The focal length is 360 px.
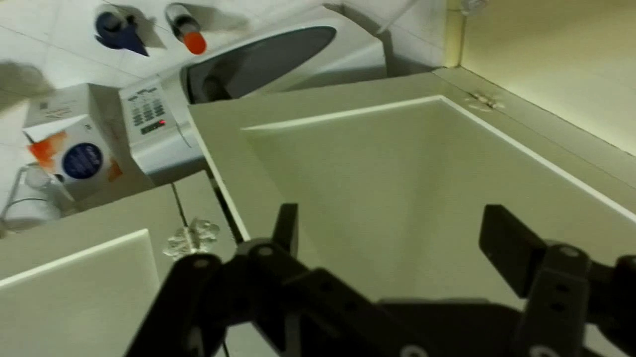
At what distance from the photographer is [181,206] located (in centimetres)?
47.2

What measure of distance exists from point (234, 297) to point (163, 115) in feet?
1.850

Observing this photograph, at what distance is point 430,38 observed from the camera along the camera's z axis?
0.616 metres

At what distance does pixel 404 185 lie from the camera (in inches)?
14.11

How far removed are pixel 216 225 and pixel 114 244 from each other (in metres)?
0.124

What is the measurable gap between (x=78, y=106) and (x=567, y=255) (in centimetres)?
71.6

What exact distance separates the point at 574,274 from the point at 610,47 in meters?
0.424

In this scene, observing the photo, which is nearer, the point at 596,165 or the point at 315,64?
the point at 596,165

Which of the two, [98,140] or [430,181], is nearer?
[430,181]

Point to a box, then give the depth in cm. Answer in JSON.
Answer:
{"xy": [69, 134], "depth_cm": 58.6}

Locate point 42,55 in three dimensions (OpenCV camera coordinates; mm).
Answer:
(-481, -217, 632)

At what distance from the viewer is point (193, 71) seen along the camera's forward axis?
719 millimetres

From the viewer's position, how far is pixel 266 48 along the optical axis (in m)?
0.716

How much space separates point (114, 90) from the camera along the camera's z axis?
0.718m

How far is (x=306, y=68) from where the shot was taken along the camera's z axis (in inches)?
24.49

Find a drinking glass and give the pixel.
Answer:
[34, 208]

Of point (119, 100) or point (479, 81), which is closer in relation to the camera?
point (479, 81)

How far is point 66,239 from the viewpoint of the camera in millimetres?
439

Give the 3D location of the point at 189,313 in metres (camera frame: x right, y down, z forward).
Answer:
(-0.031, 0.032, 0.088)
